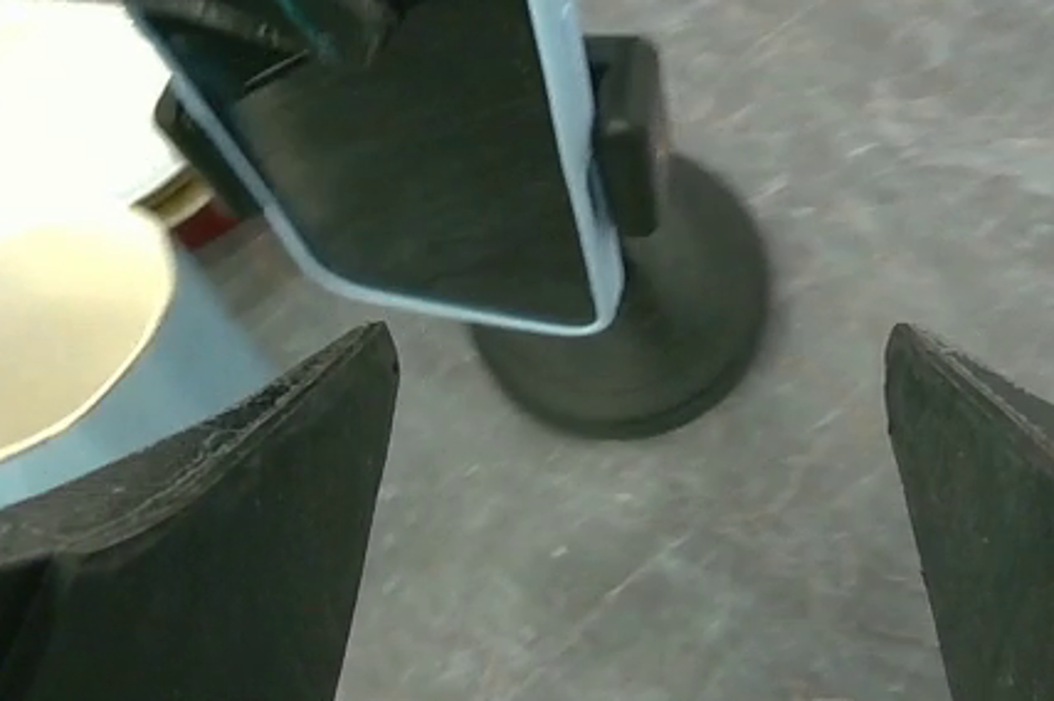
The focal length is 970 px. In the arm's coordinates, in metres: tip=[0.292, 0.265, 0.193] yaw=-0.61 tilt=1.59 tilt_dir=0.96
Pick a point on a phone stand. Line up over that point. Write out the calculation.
Phone stand: at (647, 304)
Going straight down, the gripper lands at: (702, 694)
Gap right in the image ≈ -0.013 m
Gap up in the image ≈ 0.125 m
Image right, in the arm's axes = (cos(yaw), sin(yaw)) = (cos(-0.61), sin(-0.61)) = (0.820, -0.573)
Image up, in the arm's axes = (-sin(yaw), cos(yaw)) = (0.573, 0.820)
Move = gap right * image right + gap up * image up = -0.013 * (0.820, -0.573) + 0.125 * (0.573, 0.820) = (0.061, 0.110) m
Target = tip + move = (0.292, 0.265) + (0.061, 0.110) = (0.353, 0.375) m
Length of the move = sqrt(0.061^2 + 0.110^2) = 0.126 m
Lined up to begin with (within 0.02 m)? 0.126 >= 0.02, so no
